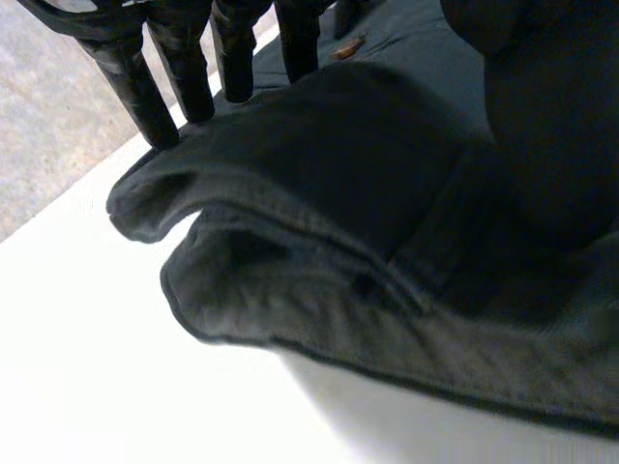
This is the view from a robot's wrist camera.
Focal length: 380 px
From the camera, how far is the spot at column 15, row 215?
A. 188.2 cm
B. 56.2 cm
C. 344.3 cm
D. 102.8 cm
B. 56.2 cm

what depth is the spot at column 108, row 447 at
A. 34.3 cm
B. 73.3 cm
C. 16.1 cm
C. 16.1 cm

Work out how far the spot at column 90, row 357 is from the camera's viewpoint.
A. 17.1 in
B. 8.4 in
B. 8.4 in

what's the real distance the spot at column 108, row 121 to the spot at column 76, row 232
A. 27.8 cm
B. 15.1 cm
A. 27.8 cm

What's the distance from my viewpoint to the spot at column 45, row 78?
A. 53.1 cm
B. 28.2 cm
A. 53.1 cm

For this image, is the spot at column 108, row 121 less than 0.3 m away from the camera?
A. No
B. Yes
A. No

